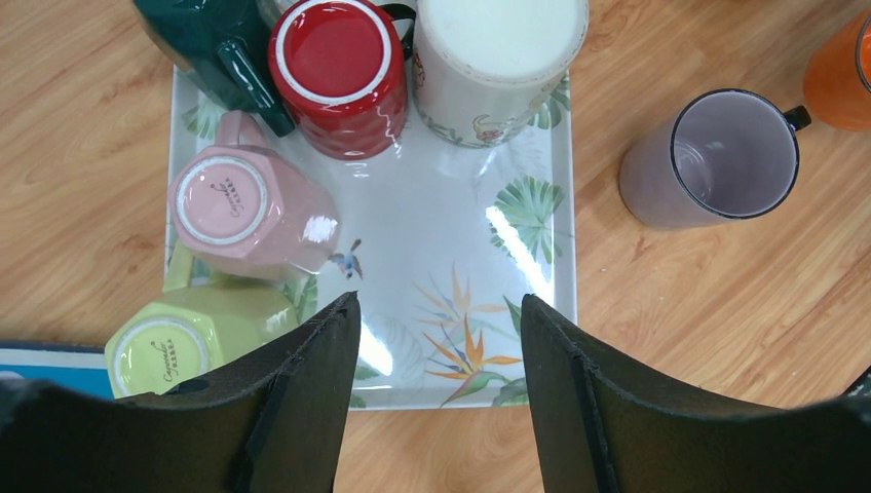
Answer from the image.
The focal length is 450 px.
I want to add a text label beside the green mug located at (213, 320) on its side facing the gripper. Should it go to the left or right of the green mug located at (213, 320)?
Answer: right
With y measured upward from the image's bottom edge, is the y of the pink mug located at (255, 218) greater than the y of the green mug located at (213, 320)?
Answer: yes
